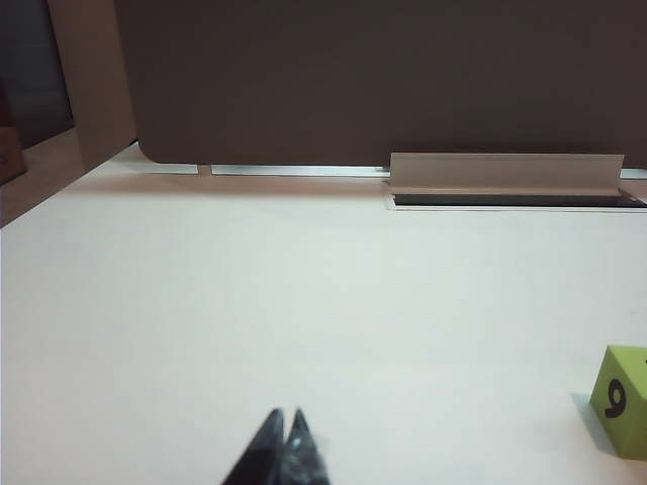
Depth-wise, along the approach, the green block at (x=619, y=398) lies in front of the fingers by 14.3 centimeters.
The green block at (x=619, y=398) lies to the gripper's right.
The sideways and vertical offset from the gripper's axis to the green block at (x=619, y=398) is 18.8 centimeters right and 14.6 centimeters down.
